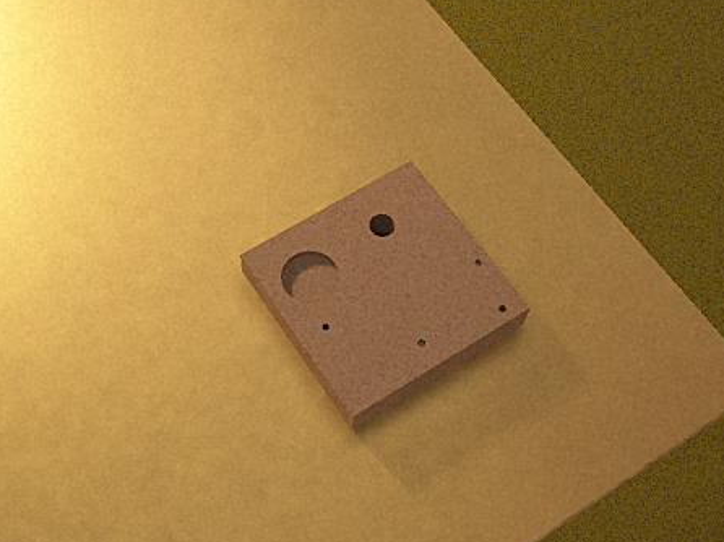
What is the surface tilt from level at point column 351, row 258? About 0 degrees.
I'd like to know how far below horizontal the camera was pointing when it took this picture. About 63 degrees.
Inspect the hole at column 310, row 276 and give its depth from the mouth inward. About 0.7 cm.
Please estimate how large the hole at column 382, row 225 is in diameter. About 2.2 cm.
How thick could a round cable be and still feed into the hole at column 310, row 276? About 4.8 cm.
